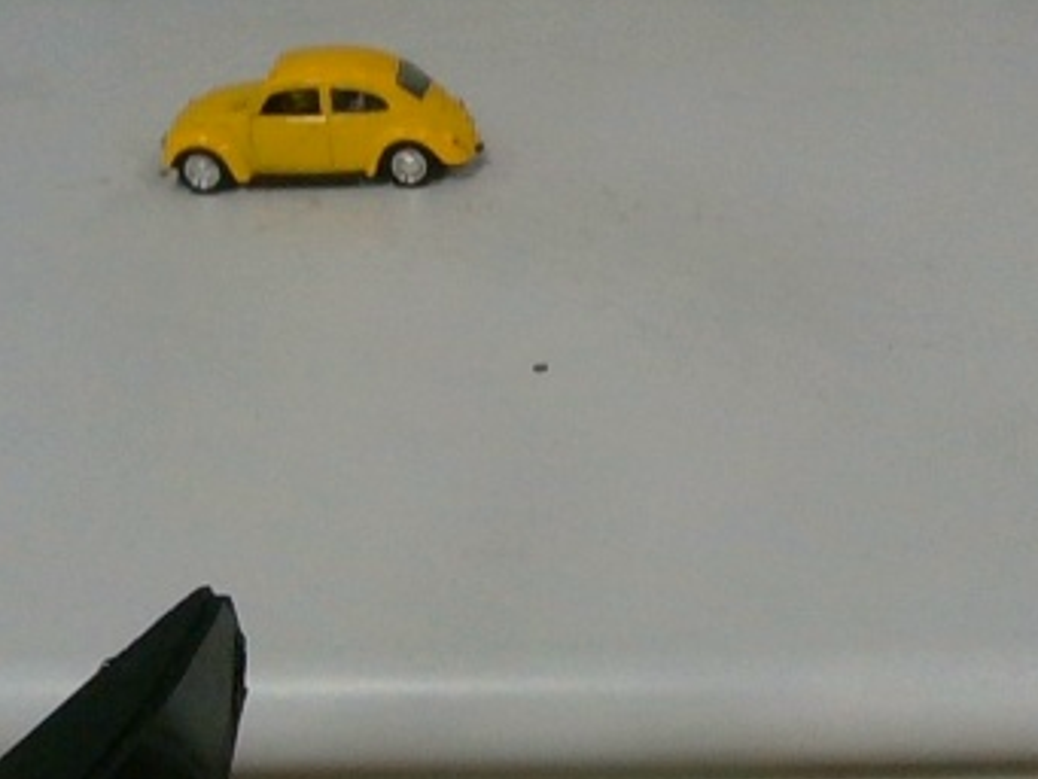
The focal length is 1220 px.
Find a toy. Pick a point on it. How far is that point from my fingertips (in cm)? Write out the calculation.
Where the fingertips would meet: pixel (674, 597), depth: about 10.0 cm
Toy: pixel (339, 111), depth: about 47.9 cm
Forward = object depth - fingertip depth = 47.9 - 10.0 = 37.9 cm
Right of the fingertips: about -10.3 cm
Down from the fingertips: about -10.7 cm
Distance = sqrt(forward^2 + right^2 + down^2) = sqrt(37.9^2 + (-10.3)^2 + (-10.7)^2) = 40.7 cm
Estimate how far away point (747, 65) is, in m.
0.609
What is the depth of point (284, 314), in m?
0.440
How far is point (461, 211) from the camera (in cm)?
49.6
